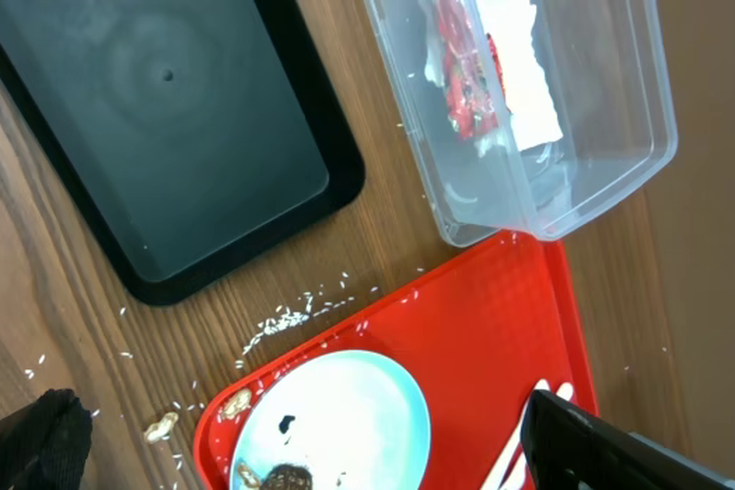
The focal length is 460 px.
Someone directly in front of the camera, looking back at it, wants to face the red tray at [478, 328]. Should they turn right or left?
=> Left.
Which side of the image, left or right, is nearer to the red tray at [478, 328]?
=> Right.
